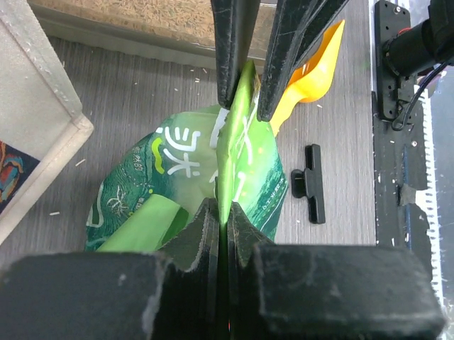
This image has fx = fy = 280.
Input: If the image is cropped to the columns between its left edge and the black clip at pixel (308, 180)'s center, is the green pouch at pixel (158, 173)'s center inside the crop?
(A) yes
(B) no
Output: (A) yes
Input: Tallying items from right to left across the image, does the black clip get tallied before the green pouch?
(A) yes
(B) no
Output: (A) yes
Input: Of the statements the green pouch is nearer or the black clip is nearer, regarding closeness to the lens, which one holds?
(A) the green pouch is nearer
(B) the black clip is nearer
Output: (A) the green pouch is nearer
